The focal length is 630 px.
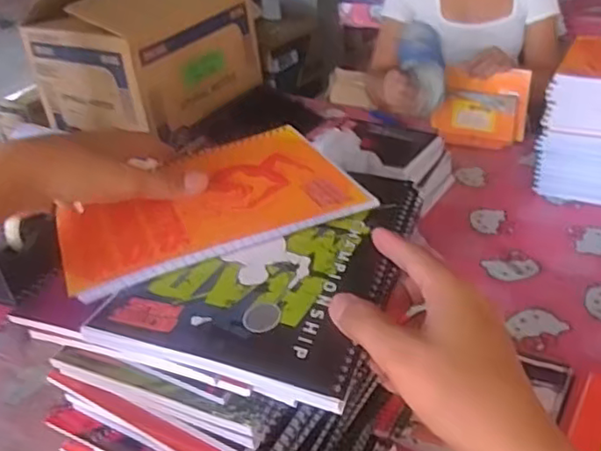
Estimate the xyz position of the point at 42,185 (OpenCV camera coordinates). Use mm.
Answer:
(-151, -23, 368)

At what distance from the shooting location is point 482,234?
1088 mm

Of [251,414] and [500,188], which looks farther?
[500,188]

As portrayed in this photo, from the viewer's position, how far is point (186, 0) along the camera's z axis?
1593 mm

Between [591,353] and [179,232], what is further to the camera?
[591,353]

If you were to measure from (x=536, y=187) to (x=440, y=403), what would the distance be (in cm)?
96.5

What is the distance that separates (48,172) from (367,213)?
203 mm

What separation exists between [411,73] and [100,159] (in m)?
0.985

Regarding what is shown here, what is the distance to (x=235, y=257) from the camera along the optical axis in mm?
384

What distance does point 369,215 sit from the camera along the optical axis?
16.81 inches

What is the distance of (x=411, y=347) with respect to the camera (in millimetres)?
298

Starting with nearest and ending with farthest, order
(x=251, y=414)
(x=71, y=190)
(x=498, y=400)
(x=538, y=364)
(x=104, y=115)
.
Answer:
(x=498, y=400), (x=251, y=414), (x=71, y=190), (x=538, y=364), (x=104, y=115)

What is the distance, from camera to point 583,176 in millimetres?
1111

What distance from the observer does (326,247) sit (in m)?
0.395

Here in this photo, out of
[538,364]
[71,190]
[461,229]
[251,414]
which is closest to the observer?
[251,414]

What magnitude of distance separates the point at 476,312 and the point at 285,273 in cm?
11.7

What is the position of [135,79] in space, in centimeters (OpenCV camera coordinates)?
(-34.2, -30.3, 130.5)

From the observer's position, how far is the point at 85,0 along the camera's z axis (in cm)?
142.7

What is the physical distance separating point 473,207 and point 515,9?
62.7 cm

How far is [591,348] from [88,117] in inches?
44.55

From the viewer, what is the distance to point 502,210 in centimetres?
114.7

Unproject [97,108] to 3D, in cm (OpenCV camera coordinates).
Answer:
(-45.0, -26.0, 139.7)

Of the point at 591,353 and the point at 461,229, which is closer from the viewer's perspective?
the point at 591,353
